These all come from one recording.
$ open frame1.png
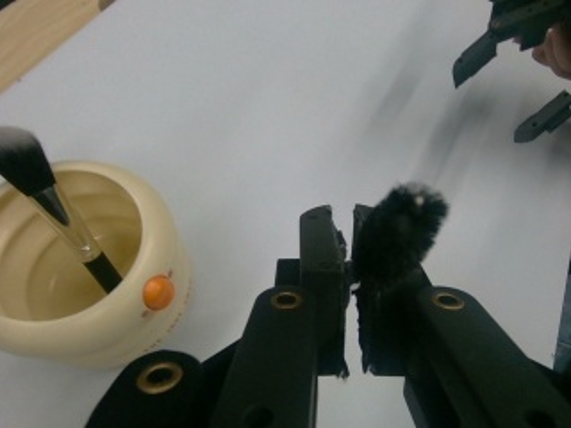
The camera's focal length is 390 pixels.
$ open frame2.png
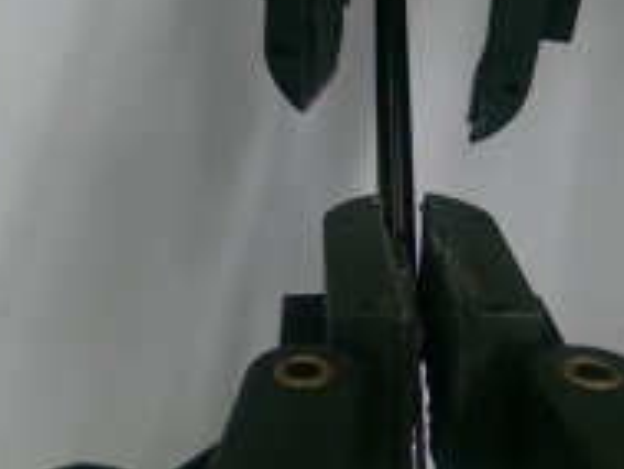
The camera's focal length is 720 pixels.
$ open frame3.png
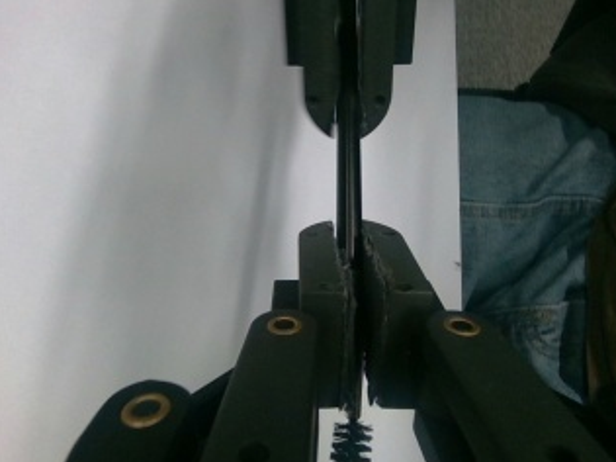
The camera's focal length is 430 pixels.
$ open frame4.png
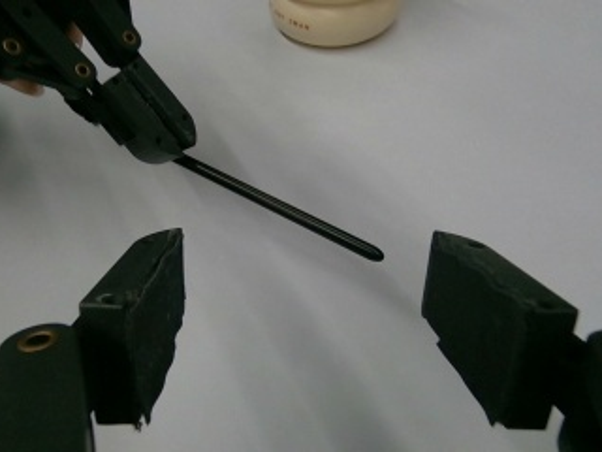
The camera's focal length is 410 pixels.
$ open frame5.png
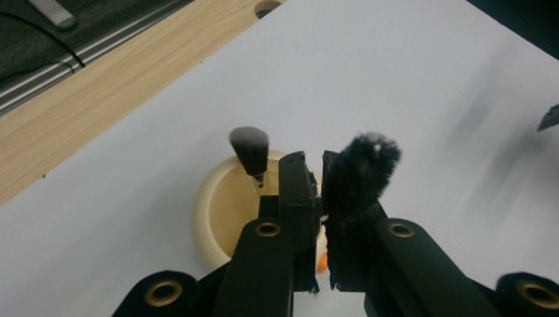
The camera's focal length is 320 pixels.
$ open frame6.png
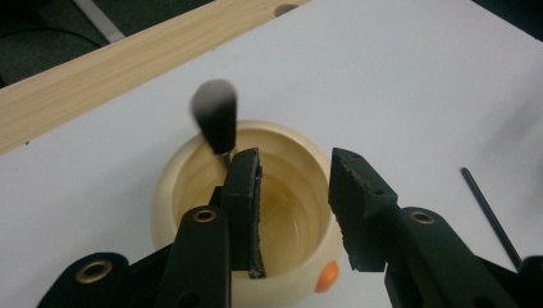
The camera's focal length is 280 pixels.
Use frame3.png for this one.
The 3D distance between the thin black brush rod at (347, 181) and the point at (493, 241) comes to 23.4 cm.
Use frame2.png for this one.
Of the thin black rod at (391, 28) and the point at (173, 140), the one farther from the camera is the point at (173, 140).
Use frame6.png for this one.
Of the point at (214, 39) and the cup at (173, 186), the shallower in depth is the cup at (173, 186).
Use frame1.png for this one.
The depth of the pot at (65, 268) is 27.2 cm.
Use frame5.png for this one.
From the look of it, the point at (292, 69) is 39.5 cm from the camera.
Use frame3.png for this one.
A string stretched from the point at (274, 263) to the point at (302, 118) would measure 7.5 cm.
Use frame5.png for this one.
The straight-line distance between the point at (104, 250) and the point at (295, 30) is 33.7 cm.
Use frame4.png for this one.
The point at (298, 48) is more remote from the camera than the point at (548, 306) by 24.6 cm.
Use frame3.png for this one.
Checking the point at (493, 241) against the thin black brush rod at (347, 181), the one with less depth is the thin black brush rod at (347, 181).
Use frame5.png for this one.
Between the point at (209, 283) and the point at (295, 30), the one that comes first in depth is the point at (209, 283).
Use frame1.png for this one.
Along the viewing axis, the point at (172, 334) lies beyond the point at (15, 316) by 5.8 cm.
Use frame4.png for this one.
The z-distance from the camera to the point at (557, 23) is 32.6 cm.
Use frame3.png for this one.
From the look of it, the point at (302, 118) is 21.3 cm from the camera.
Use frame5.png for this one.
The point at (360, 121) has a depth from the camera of 37.9 cm.
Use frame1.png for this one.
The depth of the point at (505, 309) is 30.3 cm.
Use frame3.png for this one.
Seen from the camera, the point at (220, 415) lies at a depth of 5.4 cm.
